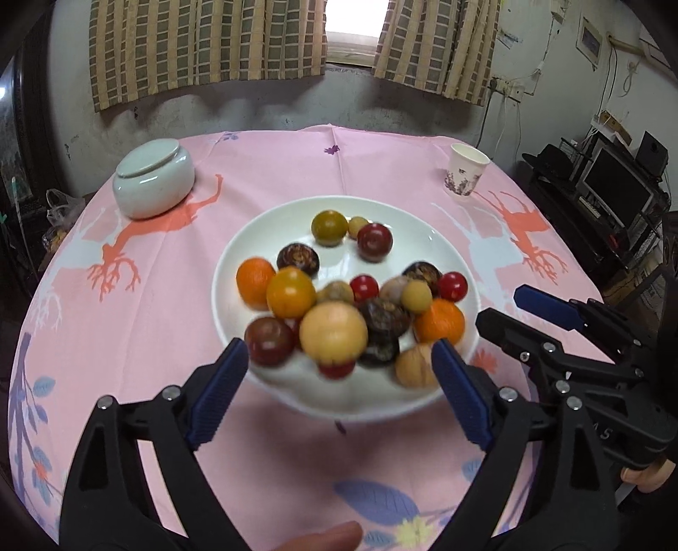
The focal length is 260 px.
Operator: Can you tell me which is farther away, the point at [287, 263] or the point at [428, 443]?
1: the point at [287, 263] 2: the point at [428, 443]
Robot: 1: the point at [287, 263]
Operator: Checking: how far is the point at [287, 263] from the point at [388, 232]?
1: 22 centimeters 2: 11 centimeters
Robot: 2: 11 centimeters
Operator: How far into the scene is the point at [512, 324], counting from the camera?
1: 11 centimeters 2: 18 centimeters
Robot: 1: 11 centimeters
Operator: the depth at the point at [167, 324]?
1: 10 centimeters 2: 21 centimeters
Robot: 2: 21 centimeters
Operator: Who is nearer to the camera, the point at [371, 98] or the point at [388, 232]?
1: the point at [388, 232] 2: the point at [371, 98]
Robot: 1: the point at [388, 232]
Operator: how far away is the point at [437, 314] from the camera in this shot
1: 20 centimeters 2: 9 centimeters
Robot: 1: 20 centimeters
